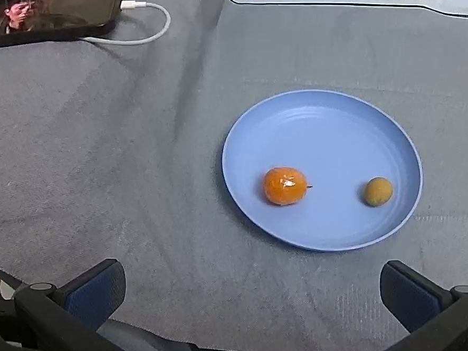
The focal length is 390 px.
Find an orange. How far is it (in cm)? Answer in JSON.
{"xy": [285, 186], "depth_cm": 35.3}
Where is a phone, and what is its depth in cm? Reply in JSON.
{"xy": [74, 12], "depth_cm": 29.3}
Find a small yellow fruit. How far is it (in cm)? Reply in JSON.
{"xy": [379, 188], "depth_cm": 36.1}
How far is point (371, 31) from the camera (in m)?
0.56
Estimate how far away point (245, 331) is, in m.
0.30
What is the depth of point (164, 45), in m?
0.38
